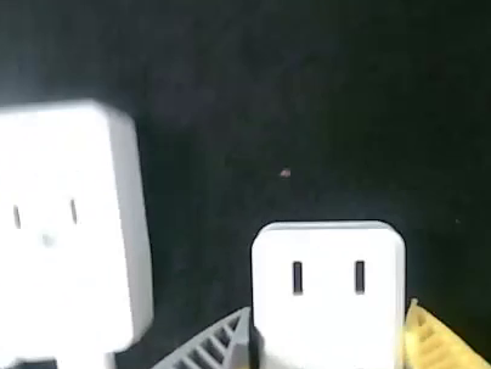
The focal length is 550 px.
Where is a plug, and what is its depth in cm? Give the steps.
Location: (327, 278)
Opposite edges: (260, 354), (400, 354)
Size in the image = 400 - 260 = 140 px
Actual size ≈ 2.9 cm
Distance from the camera = focal length * actual size / size in the image = 550 * 2.9 / 140 = 11.4 cm
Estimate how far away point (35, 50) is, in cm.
13.5
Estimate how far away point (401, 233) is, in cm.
13.3
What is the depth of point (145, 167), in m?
0.135
